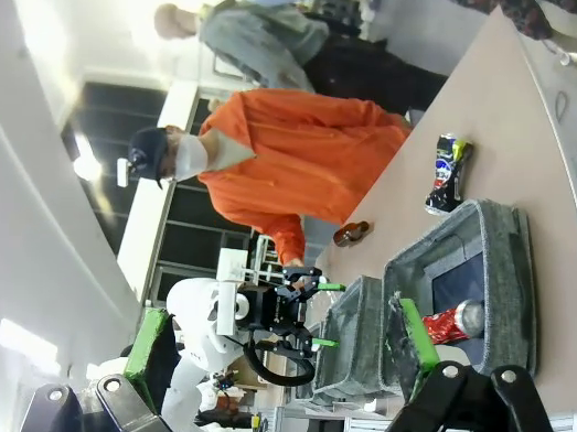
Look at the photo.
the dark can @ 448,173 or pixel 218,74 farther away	pixel 218,74
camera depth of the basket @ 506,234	0.44 m
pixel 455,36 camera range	2.05 m
